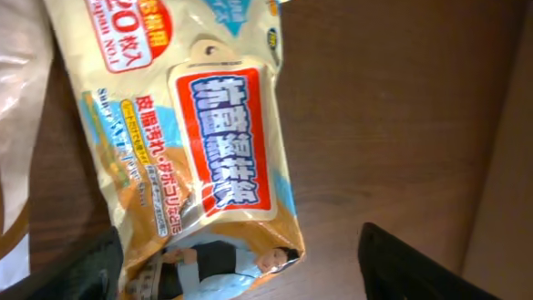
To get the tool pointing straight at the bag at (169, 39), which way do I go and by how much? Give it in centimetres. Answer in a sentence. Lining the jaws up with the bag at (169, 39) requires a translation of 3.4cm to the left and 5.2cm up.
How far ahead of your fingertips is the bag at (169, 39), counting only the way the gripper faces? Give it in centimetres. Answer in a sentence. The axial distance from the jaws to the bag at (169, 39) is 7.7cm.
